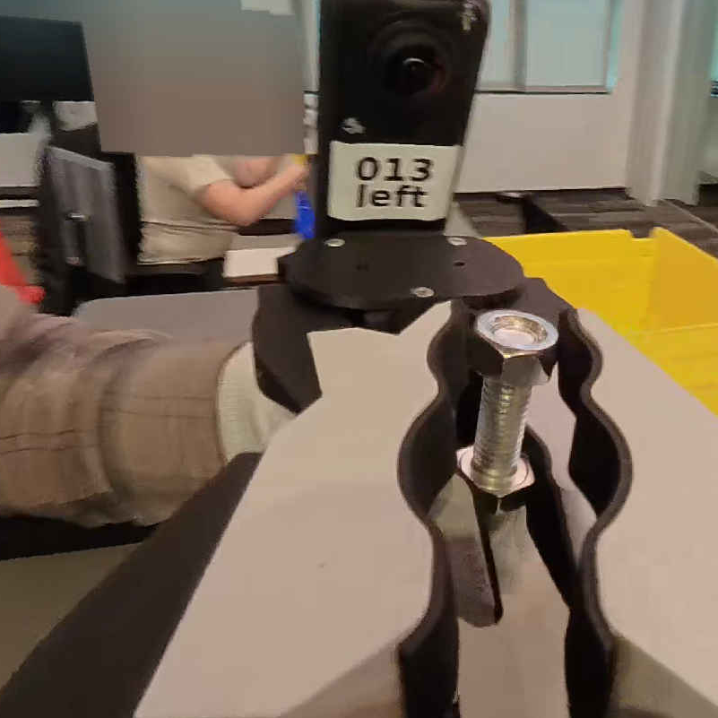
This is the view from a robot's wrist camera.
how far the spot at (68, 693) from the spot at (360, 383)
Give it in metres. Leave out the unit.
0.054

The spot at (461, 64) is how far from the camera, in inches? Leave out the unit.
8.0

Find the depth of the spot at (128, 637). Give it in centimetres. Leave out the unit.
7.6

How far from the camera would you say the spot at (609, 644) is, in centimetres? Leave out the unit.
6.6

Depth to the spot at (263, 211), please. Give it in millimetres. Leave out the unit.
2429

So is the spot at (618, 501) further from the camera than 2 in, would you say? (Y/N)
Y

